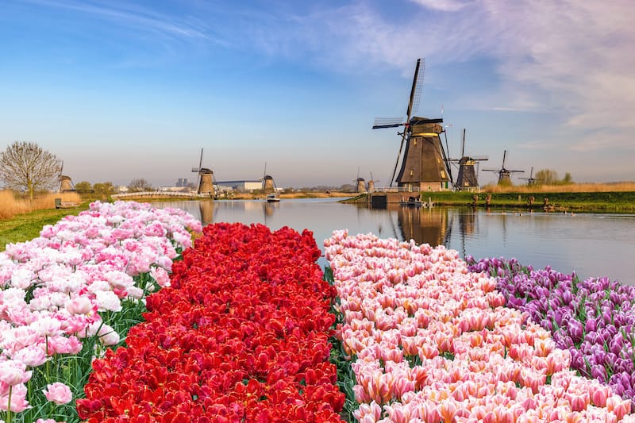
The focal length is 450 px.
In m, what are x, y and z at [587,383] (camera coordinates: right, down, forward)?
(1.55, 0.99, 2.57)

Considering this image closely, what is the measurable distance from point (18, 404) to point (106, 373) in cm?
43

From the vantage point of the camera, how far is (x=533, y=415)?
2188 millimetres

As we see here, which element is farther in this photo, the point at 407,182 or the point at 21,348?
the point at 407,182

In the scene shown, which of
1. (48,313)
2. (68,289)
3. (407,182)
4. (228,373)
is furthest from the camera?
(407,182)

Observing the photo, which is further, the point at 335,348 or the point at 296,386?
the point at 335,348

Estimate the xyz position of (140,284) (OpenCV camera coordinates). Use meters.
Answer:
(-2.05, 0.84, 5.17)

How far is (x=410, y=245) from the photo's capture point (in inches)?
314

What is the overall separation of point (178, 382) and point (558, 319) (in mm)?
3561

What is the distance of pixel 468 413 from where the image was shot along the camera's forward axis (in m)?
2.21

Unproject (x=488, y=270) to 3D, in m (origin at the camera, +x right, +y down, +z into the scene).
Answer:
(2.44, 0.84, 6.38)

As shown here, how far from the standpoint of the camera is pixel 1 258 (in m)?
4.51

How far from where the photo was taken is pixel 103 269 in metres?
4.10

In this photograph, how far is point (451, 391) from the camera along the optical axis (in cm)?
247

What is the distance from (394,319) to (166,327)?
72.5 inches

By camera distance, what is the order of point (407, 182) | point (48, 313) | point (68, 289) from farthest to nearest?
point (407, 182) > point (68, 289) > point (48, 313)

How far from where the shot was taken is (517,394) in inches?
96.6

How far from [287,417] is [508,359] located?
165 centimetres

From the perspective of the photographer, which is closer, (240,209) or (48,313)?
(48,313)

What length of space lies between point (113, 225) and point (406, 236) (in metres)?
15.2

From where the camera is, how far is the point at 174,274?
223 inches

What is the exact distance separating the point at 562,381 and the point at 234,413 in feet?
6.15

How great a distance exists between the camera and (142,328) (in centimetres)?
331
